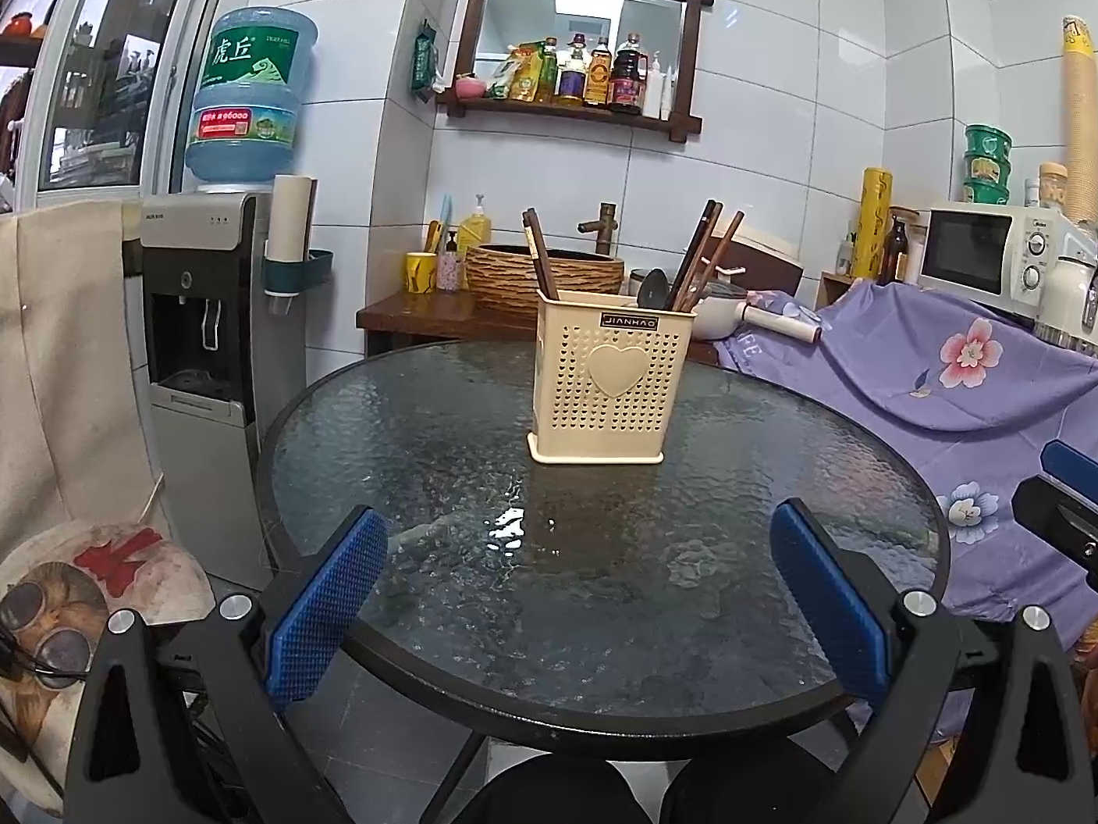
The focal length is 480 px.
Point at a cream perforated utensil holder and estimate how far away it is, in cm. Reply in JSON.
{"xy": [609, 382], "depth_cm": 43.7}
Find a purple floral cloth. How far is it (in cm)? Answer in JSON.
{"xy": [971, 390], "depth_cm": 70.1}
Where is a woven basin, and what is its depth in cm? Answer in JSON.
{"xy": [500, 279], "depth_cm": 101.3}
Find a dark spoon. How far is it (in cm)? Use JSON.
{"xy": [652, 292], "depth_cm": 47.3}
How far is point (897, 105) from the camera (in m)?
1.19
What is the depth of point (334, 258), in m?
0.99
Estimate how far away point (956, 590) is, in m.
0.54
